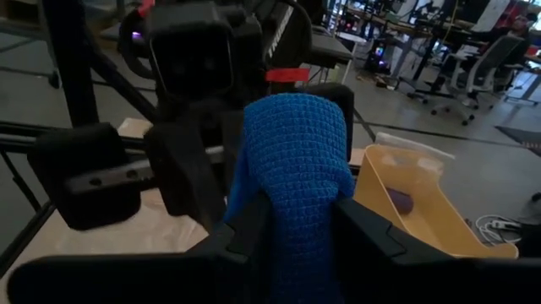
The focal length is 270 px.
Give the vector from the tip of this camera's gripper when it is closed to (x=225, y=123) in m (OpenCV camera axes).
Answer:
(-0.037, -0.035, 0.045)

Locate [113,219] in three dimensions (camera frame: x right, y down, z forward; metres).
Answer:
(-0.100, 0.041, 0.170)

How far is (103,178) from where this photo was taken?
160mm

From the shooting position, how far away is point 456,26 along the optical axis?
3.517 metres

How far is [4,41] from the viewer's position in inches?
101.60

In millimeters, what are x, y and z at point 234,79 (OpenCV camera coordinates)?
(-25, -48, 177)

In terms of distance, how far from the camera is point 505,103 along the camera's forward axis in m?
4.392

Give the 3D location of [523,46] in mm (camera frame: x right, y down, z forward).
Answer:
(3183, -1354, 3438)

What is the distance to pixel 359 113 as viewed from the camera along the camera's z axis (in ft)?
10.205

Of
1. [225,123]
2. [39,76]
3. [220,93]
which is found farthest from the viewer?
[39,76]

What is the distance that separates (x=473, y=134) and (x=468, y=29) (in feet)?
4.615

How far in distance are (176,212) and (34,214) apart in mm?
445

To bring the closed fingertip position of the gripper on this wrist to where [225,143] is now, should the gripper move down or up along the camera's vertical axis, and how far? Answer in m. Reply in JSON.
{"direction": "up", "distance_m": 0.024}

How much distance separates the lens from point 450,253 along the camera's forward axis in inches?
19.71

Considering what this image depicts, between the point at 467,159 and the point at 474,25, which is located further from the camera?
the point at 474,25

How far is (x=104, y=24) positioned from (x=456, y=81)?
434.3 centimetres

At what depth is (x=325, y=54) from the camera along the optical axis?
881mm

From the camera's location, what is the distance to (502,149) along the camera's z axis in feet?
10.076

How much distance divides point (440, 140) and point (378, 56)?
1.809m

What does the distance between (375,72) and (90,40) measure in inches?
173.04

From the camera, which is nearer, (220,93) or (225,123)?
(225,123)

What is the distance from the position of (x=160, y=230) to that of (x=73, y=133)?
1.125 feet

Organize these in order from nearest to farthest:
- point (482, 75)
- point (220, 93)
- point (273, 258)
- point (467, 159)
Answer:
point (273, 258) → point (220, 93) → point (467, 159) → point (482, 75)

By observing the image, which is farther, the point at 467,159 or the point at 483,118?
the point at 483,118

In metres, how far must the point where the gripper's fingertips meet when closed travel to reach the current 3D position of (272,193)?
0.017

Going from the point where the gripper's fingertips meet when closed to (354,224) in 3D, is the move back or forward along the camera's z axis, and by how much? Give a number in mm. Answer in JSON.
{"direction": "back", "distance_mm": 34}

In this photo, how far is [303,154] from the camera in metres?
0.097
